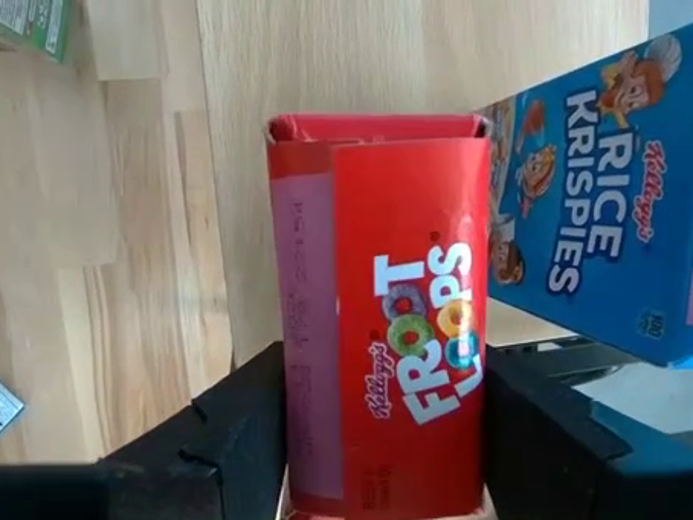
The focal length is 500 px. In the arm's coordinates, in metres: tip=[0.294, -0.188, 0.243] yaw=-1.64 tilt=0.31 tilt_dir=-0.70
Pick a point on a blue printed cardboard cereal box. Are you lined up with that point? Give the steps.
Blue printed cardboard cereal box: at (654, 243)
Where the gripper would land: (382, 359)
Gap right in the image: about 0.059 m
Gap up in the image: about 0.026 m
Image right, in the arm's axes = (cos(yaw), sin(yaw)) = (cos(-1.64), sin(-1.64)) = (-0.069, -0.998)
Image up, in the arm's axes = (-sin(yaw), cos(yaw)) = (0.998, -0.069)
Move = gap right * image right + gap up * image up = 0.059 * (-0.069, -0.998) + 0.026 * (0.998, -0.069) = (0.022, -0.061) m
New position = tip + move = (0.294, -0.188) + (0.022, -0.061) = (0.316, -0.249) m
Distance to move = sqrt(0.022^2 + (-0.061)^2) = 0.065 m
Lined up (within 0.02 m)? 0.065 >= 0.02, so no
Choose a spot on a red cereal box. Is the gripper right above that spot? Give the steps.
Red cereal box: at (379, 189)
Where the gripper would land: (382, 359)
Gap right in the image: about -0.008 m
Gap up in the image: about 0.035 m
Image right, in the arm's axes = (cos(yaw), sin(yaw)) = (cos(-1.64), sin(-1.64)) = (-0.069, -0.998)
Image up, in the arm's axes = (-sin(yaw), cos(yaw)) = (0.998, -0.069)
Move = gap right * image right + gap up * image up = -0.008 * (-0.069, -0.998) + 0.035 * (0.998, -0.069) = (0.035, 0.006) m
New position = tip + move = (0.294, -0.188) + (0.035, 0.006) = (0.329, -0.182) m
Distance to move = sqrt(0.035^2 + 0.006^2) = 0.036 m
Lined up (within 0.02 m)? 0.036 >= 0.02, so no
